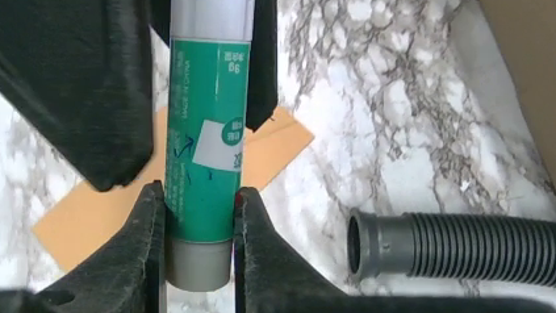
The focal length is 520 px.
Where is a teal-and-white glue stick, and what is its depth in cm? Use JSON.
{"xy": [210, 32], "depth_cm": 11.5}
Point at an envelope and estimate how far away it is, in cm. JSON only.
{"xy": [76, 226], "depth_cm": 42.0}
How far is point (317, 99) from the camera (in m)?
0.434
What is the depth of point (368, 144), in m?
0.420
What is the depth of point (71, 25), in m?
0.079
